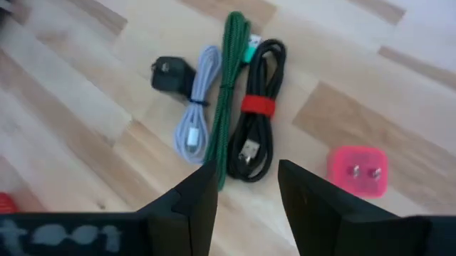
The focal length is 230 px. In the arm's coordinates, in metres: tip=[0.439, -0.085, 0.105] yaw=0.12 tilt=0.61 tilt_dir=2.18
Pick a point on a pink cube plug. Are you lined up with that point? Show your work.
Pink cube plug: pixel (358, 171)
Going straight down, the gripper lands at: (277, 171)
Error right in the image: about 0.058 m
Error up in the image: about 0.000 m
Image right, in the arm's axes = (cos(yaw), sin(yaw)) = (cos(0.12), sin(0.12)) = (0.993, 0.120)
Image up, in the arm's axes = (-sin(yaw), cos(yaw)) = (-0.120, 0.993)
Move = error right * image right + error up * image up = 0.058 * (0.993, 0.120) + 0.000 * (-0.120, 0.993) = (0.058, 0.007) m
New position = tip + move = (0.439, -0.085) + (0.058, 0.007) = (0.497, -0.078) m
Distance to move = sqrt(0.058^2 + 0.007^2) = 0.058 m
Lined up (within 0.02 m)? 0.058 >= 0.02, so no
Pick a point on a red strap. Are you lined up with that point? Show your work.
Red strap: pixel (255, 106)
Going straight down, the gripper lands at: (277, 171)
Error right in the image: about -0.013 m
Error up in the image: about 0.054 m
Image right, in the arm's axes = (cos(yaw), sin(yaw)) = (cos(0.12), sin(0.12)) = (0.993, 0.120)
Image up, in the arm's axes = (-sin(yaw), cos(yaw)) = (-0.120, 0.993)
Move = error right * image right + error up * image up = -0.013 * (0.993, 0.120) + 0.054 * (-0.120, 0.993) = (-0.019, 0.052) m
New position = tip + move = (0.439, -0.085) + (-0.019, 0.052) = (0.420, -0.033) m
Distance to move = sqrt((-0.019)^2 + 0.052^2) = 0.055 m
Lined up (within 0.02 m)? 0.055 >= 0.02, so no
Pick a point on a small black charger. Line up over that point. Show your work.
Small black charger: pixel (170, 74)
Going straight down, the gripper lands at: (277, 171)
Error right in the image: about -0.085 m
Error up in the image: about 0.086 m
Image right, in the arm's axes = (cos(yaw), sin(yaw)) = (cos(0.12), sin(0.12)) = (0.993, 0.120)
Image up, in the arm's axes = (-sin(yaw), cos(yaw)) = (-0.120, 0.993)
Move = error right * image right + error up * image up = -0.085 * (0.993, 0.120) + 0.086 * (-0.120, 0.993) = (-0.095, 0.075) m
New position = tip + move = (0.439, -0.085) + (-0.095, 0.075) = (0.344, -0.010) m
Distance to move = sqrt((-0.095)^2 + 0.075^2) = 0.121 m
Lined up before the move (within 0.02 m)? 0.121 >= 0.02, so no
